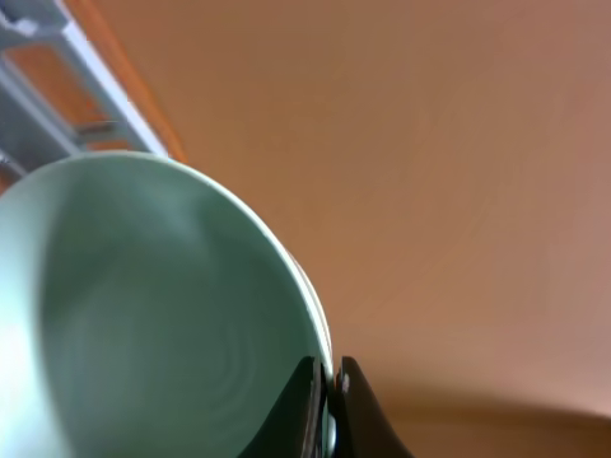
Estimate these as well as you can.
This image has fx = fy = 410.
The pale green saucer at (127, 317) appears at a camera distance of 12.7 centimeters.
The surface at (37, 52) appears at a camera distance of 18.7 centimeters.
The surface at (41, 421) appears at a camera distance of 11.9 centimeters.
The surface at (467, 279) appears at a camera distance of 55.6 centimeters.
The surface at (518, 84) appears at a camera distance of 33.1 centimeters.
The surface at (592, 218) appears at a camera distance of 43.5 centimeters.
